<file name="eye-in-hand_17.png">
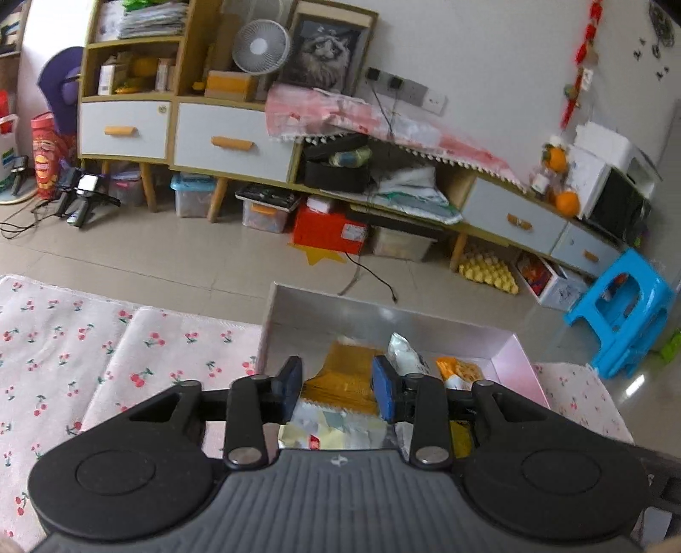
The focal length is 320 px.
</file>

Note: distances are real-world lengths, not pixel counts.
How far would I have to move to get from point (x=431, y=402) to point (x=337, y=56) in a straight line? 112.3 centimetres
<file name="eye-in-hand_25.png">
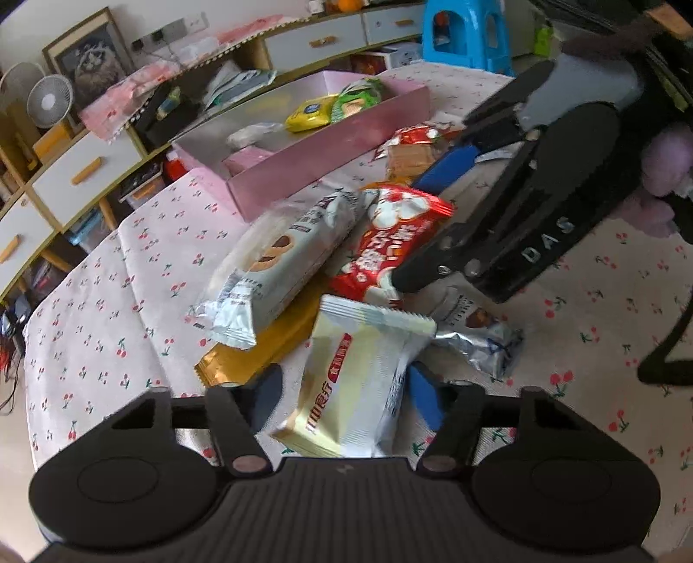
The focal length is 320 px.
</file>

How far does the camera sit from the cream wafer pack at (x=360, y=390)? 14.2 centimetres
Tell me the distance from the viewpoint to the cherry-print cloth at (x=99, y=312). 24.8 centimetres
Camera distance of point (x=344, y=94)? 31.3 centimetres
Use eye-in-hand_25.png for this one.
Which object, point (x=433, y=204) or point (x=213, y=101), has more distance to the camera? point (x=213, y=101)
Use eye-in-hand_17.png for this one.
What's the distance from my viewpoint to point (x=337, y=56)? 85.6 centimetres
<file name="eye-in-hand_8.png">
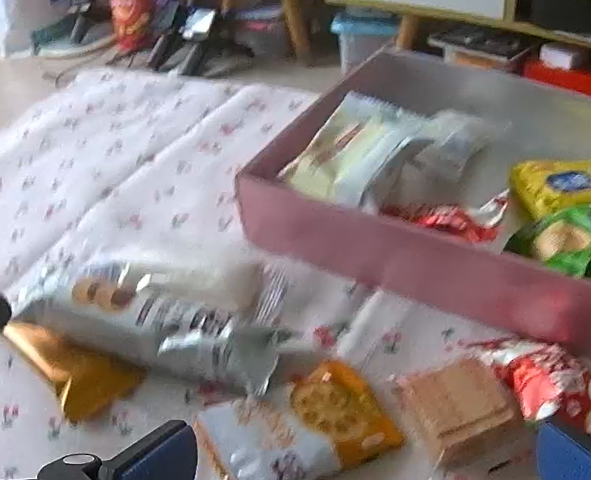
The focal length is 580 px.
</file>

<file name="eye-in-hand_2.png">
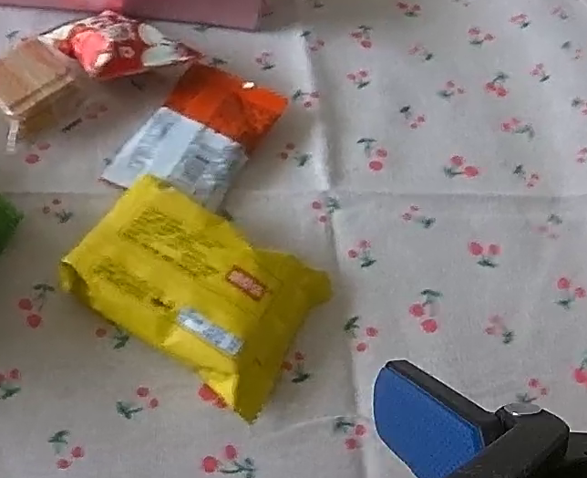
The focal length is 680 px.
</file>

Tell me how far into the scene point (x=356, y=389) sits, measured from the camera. 24.7 centimetres
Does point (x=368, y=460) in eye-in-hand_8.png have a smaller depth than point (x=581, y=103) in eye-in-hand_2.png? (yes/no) yes
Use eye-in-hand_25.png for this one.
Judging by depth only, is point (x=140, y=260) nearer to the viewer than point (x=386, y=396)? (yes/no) no
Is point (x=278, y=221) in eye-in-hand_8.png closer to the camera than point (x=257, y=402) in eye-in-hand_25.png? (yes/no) no
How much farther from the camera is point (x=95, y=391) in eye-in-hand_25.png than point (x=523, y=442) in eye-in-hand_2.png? 10.9 centimetres
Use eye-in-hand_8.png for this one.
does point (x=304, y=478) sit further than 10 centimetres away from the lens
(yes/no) yes
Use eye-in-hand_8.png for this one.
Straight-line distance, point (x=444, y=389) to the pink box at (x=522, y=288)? 6.2 centimetres
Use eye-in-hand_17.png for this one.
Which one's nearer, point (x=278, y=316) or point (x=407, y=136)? point (x=278, y=316)
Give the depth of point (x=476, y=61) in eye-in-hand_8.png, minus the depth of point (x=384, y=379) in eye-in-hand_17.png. 98.9 centimetres
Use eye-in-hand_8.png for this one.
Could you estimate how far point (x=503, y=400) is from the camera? 21.5 centimetres
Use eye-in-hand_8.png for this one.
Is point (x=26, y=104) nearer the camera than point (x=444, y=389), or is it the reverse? point (x=444, y=389)
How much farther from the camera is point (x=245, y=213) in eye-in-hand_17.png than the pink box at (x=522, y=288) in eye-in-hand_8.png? 73.8 centimetres
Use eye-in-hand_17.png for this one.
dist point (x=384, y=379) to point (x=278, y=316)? 15.7 centimetres
